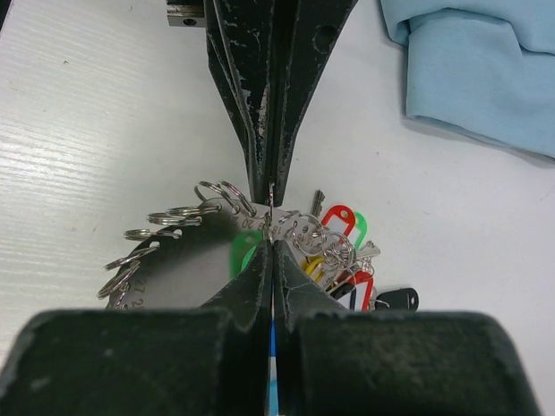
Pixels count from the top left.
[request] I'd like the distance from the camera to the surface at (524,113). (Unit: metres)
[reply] 0.357 m
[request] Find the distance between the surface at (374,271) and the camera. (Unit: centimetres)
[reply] 27.1 cm
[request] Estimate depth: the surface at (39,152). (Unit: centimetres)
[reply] 18.8 cm
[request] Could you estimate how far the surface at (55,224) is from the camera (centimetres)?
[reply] 18.5 cm
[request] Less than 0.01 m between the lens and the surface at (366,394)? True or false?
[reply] false
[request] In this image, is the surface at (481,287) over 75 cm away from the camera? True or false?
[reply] false
